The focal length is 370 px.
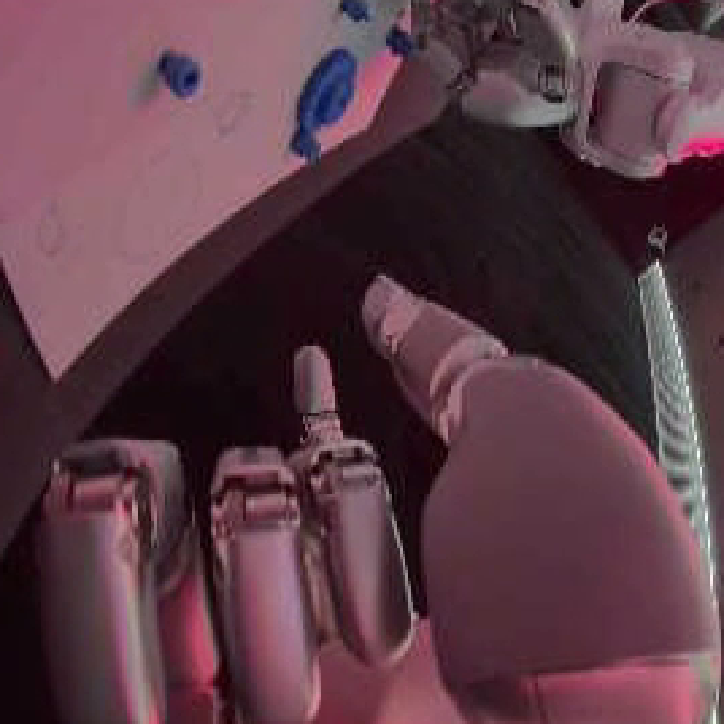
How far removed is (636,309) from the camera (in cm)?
195.2

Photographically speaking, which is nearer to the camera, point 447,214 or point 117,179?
point 117,179

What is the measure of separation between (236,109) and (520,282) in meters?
1.392

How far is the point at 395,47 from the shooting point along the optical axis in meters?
0.297

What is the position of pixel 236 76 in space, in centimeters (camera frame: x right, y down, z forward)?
(-7.4, -12.8, 17.9)

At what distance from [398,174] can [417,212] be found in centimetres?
14.0

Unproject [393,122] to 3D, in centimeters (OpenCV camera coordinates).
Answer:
(3.9, -29.5, 51.7)

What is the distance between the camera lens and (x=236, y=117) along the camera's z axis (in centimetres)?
20.5

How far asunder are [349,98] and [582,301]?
1.726 meters

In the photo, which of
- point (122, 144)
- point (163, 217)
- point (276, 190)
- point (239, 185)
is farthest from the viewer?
point (276, 190)

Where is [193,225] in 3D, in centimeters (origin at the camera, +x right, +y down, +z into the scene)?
(-12.0, -7.8, 24.0)

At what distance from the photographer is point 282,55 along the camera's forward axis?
0.200m

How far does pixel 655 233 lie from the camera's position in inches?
76.63

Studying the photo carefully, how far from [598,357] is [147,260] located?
181.3cm

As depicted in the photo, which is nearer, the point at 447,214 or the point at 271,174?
the point at 271,174

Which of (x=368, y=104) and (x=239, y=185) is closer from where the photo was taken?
(x=239, y=185)

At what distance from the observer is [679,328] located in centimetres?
165.5

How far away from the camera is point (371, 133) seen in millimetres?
469

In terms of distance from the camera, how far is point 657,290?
1933 millimetres

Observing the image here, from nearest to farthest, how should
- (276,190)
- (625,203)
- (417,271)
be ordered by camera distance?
1. (276,190)
2. (417,271)
3. (625,203)

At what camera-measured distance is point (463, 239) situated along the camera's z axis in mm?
1299

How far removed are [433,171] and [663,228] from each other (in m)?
1.889

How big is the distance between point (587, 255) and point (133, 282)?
2.192 m
